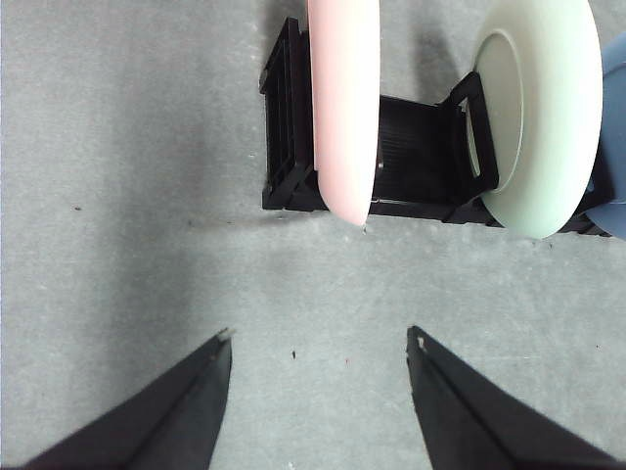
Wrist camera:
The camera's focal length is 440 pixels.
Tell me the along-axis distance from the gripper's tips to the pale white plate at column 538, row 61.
About 7.2 inches.

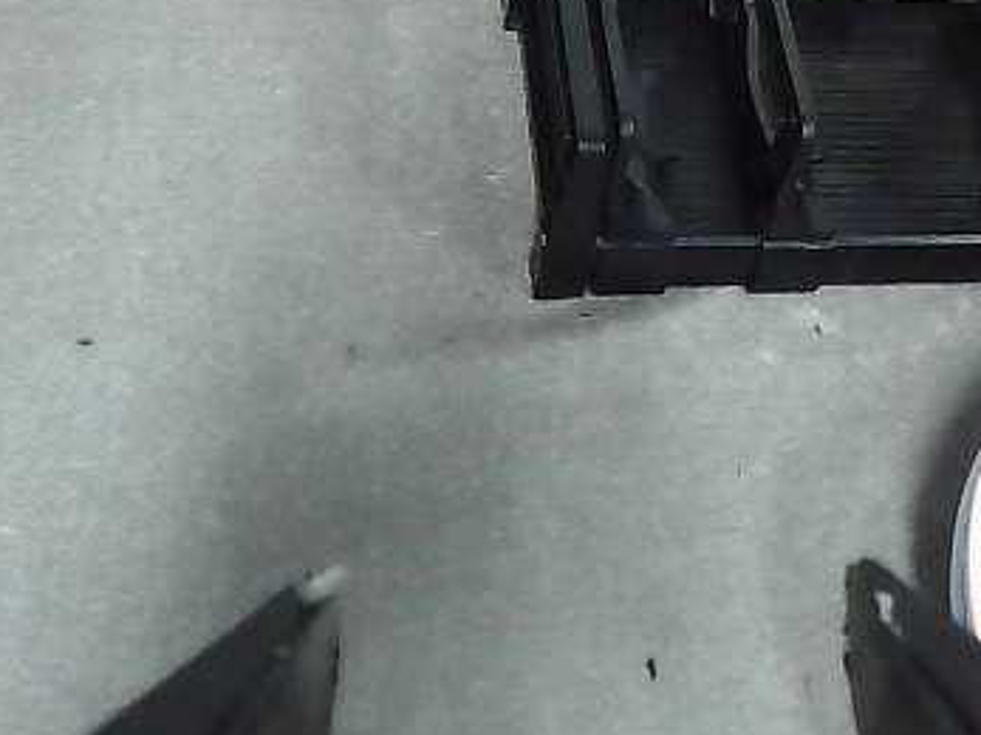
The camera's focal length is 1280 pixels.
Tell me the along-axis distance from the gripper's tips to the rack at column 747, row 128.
About 12.2 inches.

